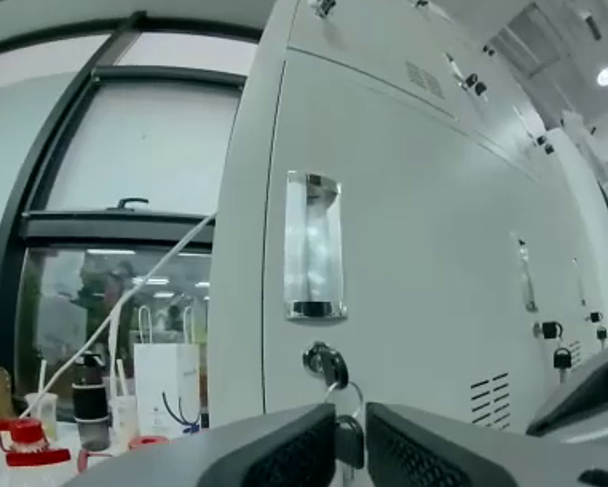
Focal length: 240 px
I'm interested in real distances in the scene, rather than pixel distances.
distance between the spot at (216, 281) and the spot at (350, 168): 149mm
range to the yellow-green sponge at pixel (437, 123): no yellow-green sponge visible
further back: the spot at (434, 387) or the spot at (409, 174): the spot at (409, 174)
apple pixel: apple not found
